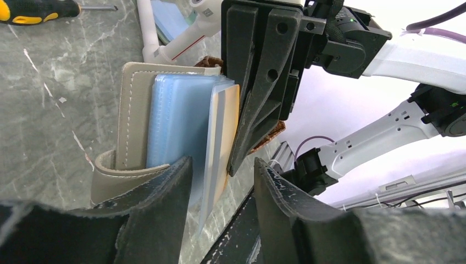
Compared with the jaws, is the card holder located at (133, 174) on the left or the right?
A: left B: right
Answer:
A: left
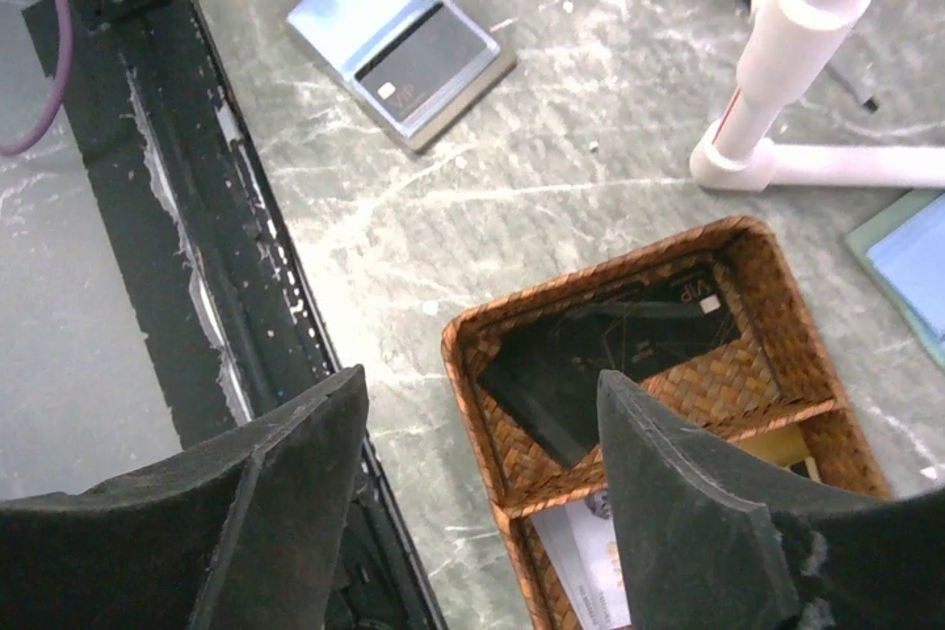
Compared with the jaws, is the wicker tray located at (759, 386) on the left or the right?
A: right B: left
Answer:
A: right
